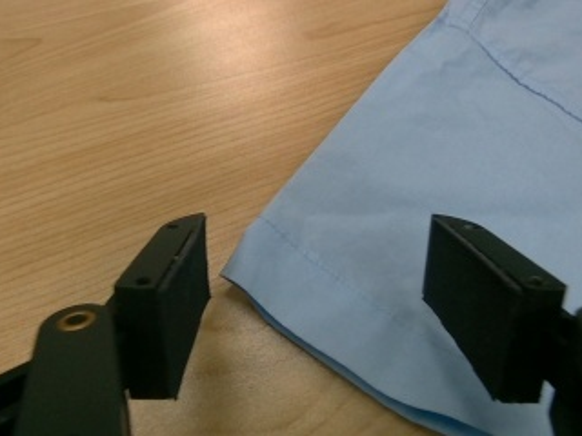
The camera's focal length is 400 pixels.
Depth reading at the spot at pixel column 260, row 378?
4.1 inches
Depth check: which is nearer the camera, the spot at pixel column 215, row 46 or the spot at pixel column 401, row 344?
the spot at pixel column 401, row 344
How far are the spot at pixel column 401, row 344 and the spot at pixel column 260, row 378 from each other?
1.5 inches
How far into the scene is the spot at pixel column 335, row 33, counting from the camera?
6.8 inches
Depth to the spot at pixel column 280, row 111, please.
5.9 inches
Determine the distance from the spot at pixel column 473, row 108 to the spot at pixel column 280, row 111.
2.8 inches
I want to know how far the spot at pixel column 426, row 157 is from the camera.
5.4 inches
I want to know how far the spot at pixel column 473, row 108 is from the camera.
5.9 inches
